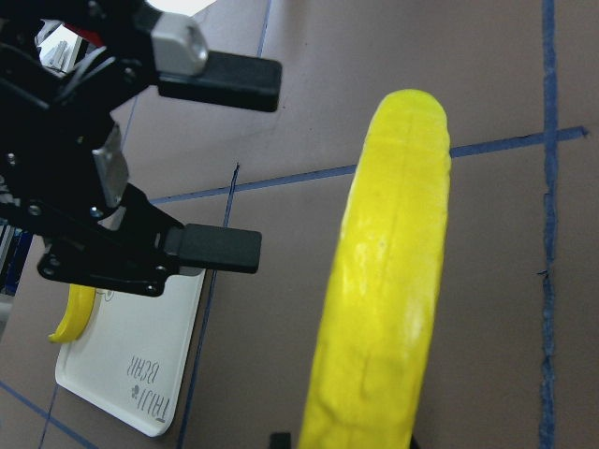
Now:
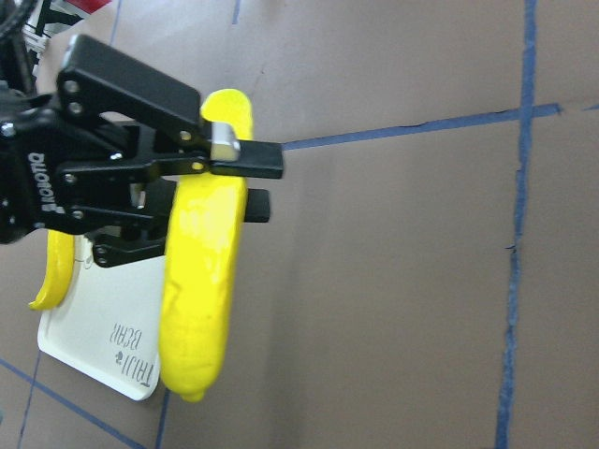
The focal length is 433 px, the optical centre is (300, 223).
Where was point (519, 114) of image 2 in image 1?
[544, 138]
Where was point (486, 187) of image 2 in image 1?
[513, 212]
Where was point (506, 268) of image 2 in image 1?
[538, 295]
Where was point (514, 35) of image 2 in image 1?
[535, 62]
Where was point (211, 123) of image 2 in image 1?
moved
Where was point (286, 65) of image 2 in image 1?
[308, 99]
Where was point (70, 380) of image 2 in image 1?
[85, 415]
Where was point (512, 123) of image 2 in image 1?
[536, 147]
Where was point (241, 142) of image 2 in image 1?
moved
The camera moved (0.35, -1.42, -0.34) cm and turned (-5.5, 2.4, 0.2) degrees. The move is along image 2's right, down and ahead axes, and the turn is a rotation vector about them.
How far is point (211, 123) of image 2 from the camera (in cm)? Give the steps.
Match in image 1: it moved, so can't triangulate
Depth by eye: about 23.7 cm
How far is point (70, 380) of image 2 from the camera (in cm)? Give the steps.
Match in image 1: (85, 415)
Lens distortion: small
With the camera's turn undone = (85, 415) rotated by (5.5, -2.4, -0.2) degrees = (71, 371)
Shift in y = 371 - 380 = -9 px, too small to triangulate
Depth by eye: about 71.4 cm
